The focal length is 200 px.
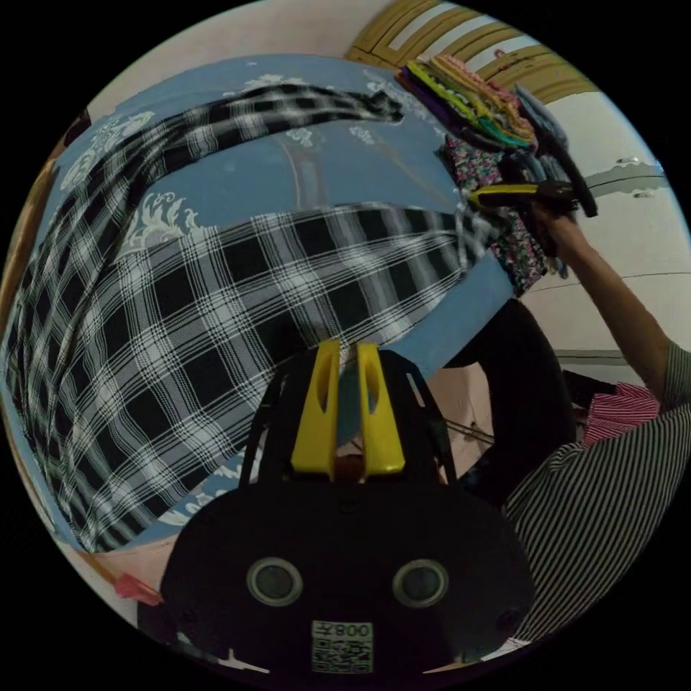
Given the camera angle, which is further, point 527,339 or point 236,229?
point 527,339

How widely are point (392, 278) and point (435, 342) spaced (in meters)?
0.124

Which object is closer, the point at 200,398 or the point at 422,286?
the point at 200,398

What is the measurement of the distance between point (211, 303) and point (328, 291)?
0.132 meters

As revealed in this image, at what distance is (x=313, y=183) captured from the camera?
226 mm

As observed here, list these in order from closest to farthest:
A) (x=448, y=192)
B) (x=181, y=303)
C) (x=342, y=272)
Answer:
(x=181, y=303) → (x=342, y=272) → (x=448, y=192)

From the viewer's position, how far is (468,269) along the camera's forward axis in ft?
1.064

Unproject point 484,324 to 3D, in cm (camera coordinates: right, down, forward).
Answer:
(28.6, -5.7, 37.0)

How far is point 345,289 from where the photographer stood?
0.777 ft

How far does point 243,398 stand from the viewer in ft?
0.633

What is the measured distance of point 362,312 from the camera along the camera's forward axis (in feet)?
0.802

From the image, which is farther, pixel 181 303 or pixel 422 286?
pixel 422 286

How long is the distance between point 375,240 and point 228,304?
0.203m

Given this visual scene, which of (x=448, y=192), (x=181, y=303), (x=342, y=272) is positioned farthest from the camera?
(x=448, y=192)

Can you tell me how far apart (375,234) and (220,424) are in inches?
11.94

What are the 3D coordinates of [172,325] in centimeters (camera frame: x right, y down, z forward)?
(-18.6, -2.7, 16.4)

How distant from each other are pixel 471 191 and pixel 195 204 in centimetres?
54.8

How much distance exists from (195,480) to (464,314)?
0.482 metres

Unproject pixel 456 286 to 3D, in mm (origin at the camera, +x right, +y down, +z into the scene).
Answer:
(191, -114, 318)

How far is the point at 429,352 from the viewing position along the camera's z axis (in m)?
0.301

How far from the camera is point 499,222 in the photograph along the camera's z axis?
354mm

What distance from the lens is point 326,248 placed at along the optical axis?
230 millimetres

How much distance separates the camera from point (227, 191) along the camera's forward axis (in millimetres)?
183
